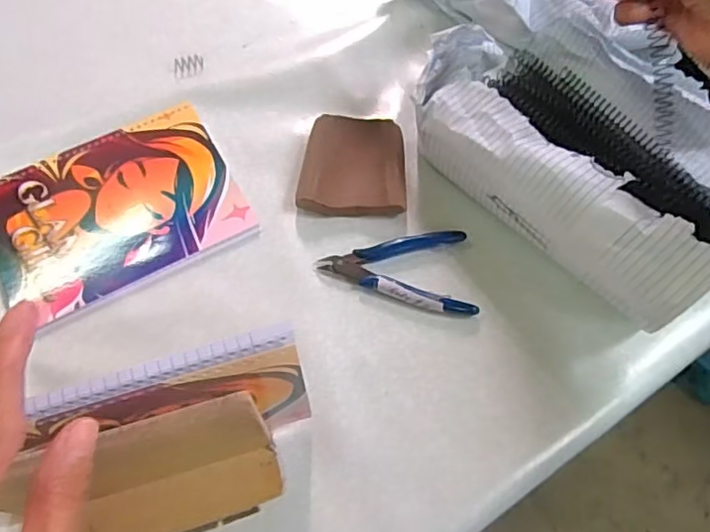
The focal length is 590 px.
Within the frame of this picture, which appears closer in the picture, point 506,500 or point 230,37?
point 506,500

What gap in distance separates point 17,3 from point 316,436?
54.3 centimetres

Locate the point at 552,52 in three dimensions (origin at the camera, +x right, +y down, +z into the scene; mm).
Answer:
(186, -201, 550)

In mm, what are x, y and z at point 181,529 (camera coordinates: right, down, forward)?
(-113, 172, 383)

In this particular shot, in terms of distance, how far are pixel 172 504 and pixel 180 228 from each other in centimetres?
21.1

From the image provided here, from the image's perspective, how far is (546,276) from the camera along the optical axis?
1.581 feet

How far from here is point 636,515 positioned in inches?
47.56

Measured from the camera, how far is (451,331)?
45.2cm

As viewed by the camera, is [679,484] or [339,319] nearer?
[339,319]

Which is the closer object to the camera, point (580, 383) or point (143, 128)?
point (580, 383)

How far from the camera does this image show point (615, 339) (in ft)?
1.490

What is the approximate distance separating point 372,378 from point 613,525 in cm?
101.3

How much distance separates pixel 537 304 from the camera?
0.470 metres

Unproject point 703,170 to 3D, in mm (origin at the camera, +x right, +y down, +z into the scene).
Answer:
(292, -80, 491)

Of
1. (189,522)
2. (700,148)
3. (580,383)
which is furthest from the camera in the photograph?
(700,148)

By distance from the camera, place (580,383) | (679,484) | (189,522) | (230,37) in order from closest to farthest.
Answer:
(189,522), (580,383), (230,37), (679,484)

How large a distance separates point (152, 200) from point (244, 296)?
115 millimetres

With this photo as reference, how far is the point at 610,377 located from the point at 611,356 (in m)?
0.017

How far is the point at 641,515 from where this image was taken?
3.965ft

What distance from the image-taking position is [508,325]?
1.509ft

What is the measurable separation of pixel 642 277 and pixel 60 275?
0.425 meters

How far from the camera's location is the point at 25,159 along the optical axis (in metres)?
0.519

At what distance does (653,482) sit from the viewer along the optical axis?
1235 mm
